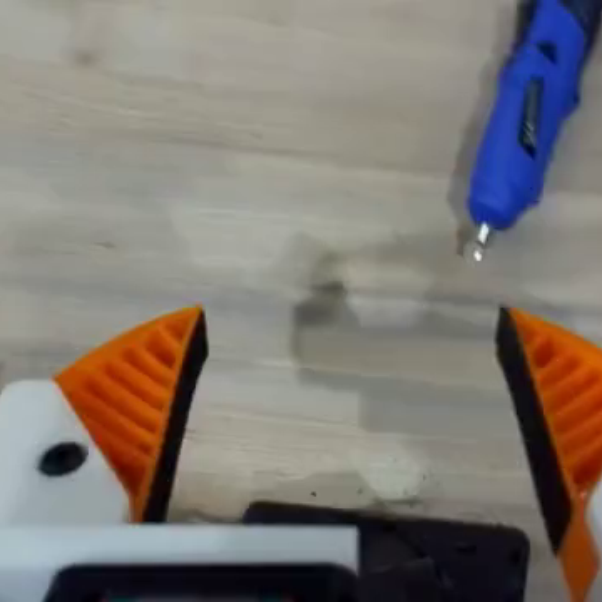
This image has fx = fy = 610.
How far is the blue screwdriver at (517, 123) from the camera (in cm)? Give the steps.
Physical size ≈ 4.3 cm
Endpoints: (491, 116), (557, 135)
Size in the image = √((557 - 491)² + (135 - 116)²) = 69 px
Depth = focal length × physical size / size in the image = 610 × 4.3 / 69 = 38.0 cm
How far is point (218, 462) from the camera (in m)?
0.442
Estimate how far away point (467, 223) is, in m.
0.431
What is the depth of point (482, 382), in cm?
43.7
